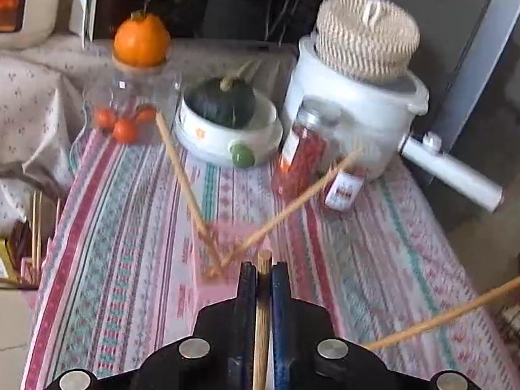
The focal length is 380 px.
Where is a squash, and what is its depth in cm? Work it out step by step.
Pixel: (227, 101)
Endpoints: (192, 89), (254, 110)
Size in the image = √((254 − 192)² + (110 − 89)²) = 65 px
Physical size ≈ 10.5 cm
Depth = focal length × physical size / size in the image = 380 × 10.5 / 65 = 61.4 cm
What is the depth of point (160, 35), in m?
0.51
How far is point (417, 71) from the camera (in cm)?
78.4
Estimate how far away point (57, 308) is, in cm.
34.5
